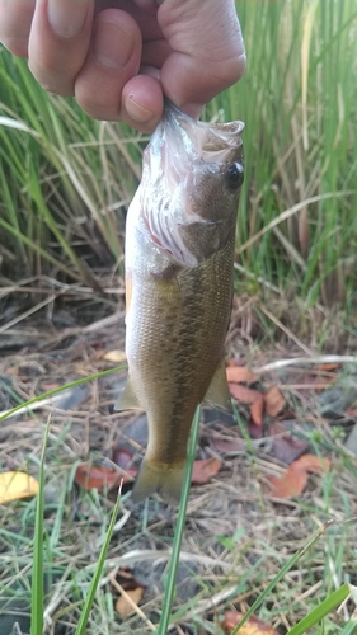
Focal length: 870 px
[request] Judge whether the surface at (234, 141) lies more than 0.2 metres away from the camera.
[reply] Yes
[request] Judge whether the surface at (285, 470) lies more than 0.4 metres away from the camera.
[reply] Yes
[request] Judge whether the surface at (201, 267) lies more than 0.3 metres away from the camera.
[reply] Yes
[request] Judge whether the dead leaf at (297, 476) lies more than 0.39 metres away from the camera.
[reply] Yes
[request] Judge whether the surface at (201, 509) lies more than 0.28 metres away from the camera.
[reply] Yes
